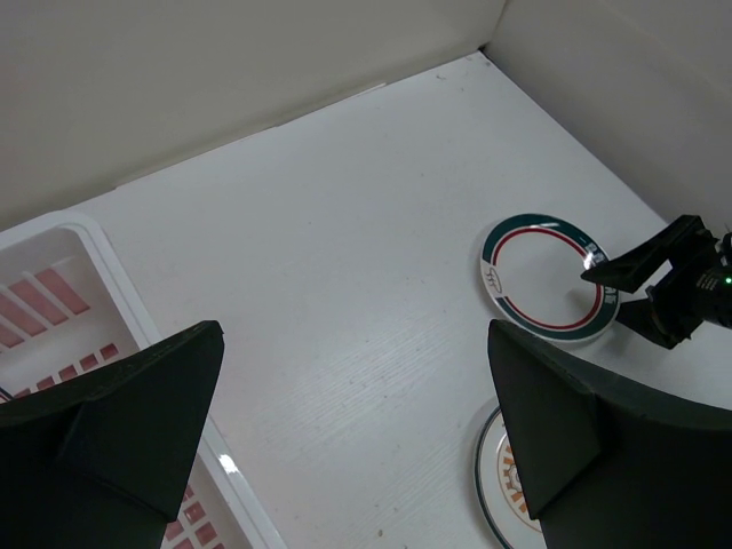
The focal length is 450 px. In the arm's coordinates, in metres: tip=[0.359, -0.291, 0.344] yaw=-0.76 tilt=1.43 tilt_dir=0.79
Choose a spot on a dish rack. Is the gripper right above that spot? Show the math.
Dish rack: pixel (74, 317)
Spot straight below the gripper: (320, 469)
Gap right in the picture ≈ -0.246 m
Gap up in the picture ≈ 0.126 m
Picture right, in the arm's axes = (cos(yaw), sin(yaw)) = (cos(-0.76), sin(-0.76)) = (0.725, -0.689)
Picture up, in the arm's axes = (-sin(yaw), cos(yaw)) = (0.689, 0.725)
Move = gap right × picture right + gap up × picture up = -0.246 × (0.725, -0.689) + 0.126 × (0.689, 0.725) = (-0.092, 0.261) m
Goal = tip + move = (0.359, -0.291) + (-0.092, 0.261) = (0.267, -0.030) m
Length of the move = √((-0.092)² + 0.261²) = 0.277 m
Lined up (within 0.02 m)? 0.277 ≥ 0.02, so no
